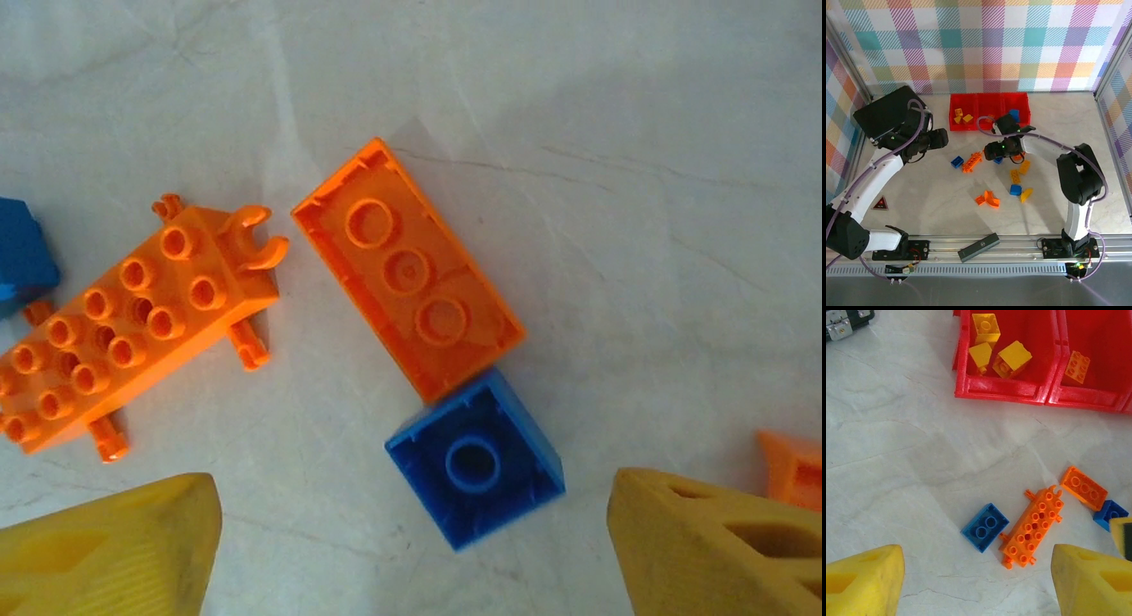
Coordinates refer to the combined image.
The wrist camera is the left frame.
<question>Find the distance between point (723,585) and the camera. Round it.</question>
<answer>Looks like 6 cm.</answer>
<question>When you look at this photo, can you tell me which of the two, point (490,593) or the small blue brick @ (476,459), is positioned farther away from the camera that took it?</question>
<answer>Point (490,593) is farther.</answer>
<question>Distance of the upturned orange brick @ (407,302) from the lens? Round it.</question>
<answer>It's about 13 cm away.</answer>
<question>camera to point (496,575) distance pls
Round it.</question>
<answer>It's about 14 cm away.</answer>
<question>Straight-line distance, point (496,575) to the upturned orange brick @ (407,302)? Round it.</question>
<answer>Roughly 8 cm.</answer>
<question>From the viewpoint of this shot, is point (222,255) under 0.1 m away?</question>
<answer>no</answer>
